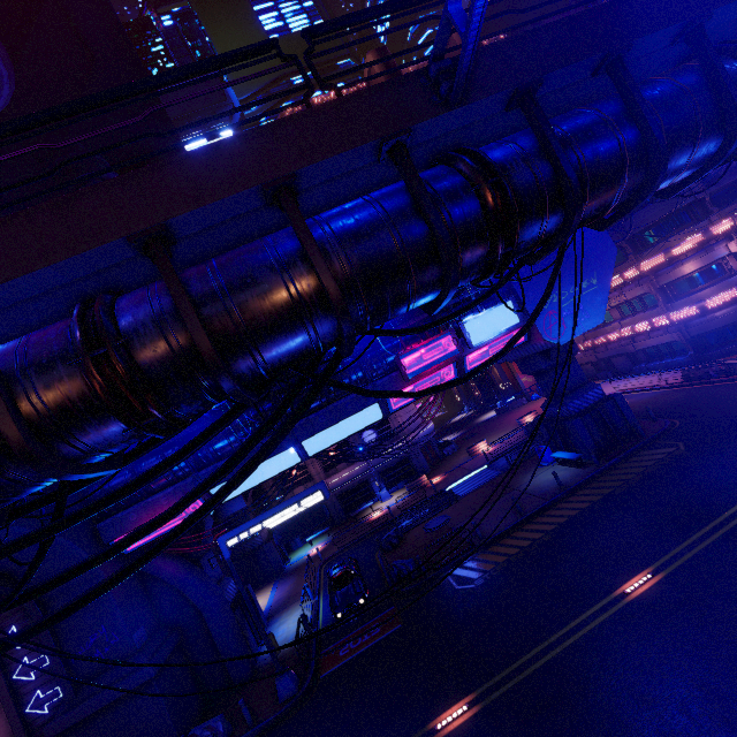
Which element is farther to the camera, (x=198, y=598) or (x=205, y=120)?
(x=198, y=598)

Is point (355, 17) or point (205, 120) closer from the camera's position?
point (205, 120)

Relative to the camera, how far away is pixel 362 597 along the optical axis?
19.6m

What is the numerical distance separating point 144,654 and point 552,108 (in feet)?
77.1

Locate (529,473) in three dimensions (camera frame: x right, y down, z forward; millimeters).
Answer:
(11239, 7372, 25781)

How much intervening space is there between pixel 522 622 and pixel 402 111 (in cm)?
1620

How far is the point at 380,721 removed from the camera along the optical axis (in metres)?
12.4

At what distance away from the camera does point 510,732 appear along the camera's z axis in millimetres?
9969

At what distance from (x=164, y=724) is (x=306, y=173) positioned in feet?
72.5

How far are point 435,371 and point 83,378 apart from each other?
58.4ft

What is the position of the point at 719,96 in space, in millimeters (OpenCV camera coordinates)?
(5133, -3987, 5395)

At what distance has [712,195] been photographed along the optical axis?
28594 millimetres

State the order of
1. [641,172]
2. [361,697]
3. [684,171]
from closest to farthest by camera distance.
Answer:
[641,172]
[684,171]
[361,697]

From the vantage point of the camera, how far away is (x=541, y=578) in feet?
49.9

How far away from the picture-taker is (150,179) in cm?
394

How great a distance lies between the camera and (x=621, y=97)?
517 cm

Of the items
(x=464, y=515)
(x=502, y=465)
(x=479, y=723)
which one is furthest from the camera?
(x=502, y=465)

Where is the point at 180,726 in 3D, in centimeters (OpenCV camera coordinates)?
(-815, 1547, 1595)

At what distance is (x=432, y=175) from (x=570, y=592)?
1552 centimetres

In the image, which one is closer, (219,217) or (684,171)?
(219,217)

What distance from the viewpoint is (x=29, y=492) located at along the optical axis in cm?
434

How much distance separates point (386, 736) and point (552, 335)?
19.3 m

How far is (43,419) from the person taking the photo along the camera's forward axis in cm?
382
